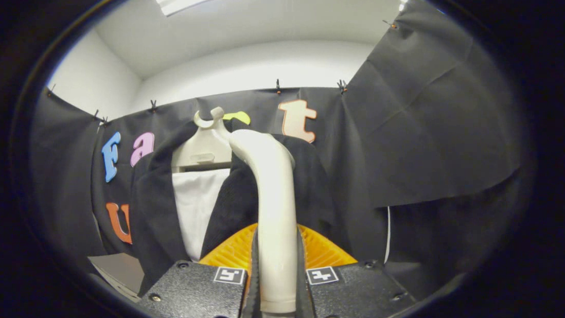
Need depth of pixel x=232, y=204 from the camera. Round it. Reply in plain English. Around 8 inches.
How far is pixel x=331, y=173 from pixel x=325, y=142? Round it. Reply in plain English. It's about 7 inches.
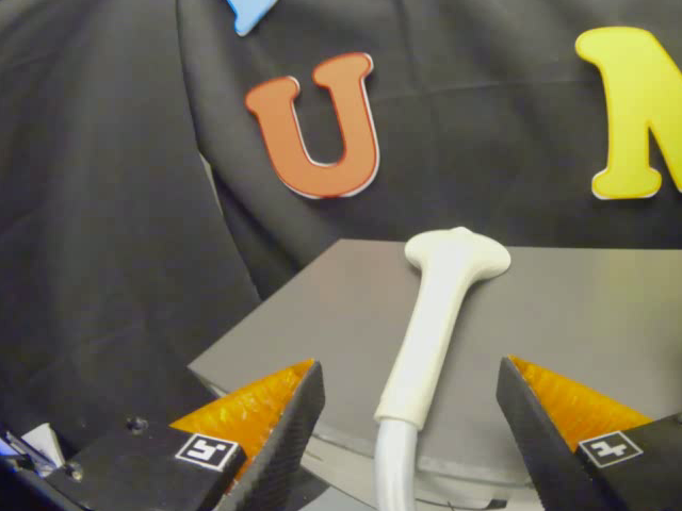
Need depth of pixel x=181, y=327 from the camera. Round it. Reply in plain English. Around 28 inches.
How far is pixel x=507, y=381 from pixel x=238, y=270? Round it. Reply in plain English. It's about 30 inches.
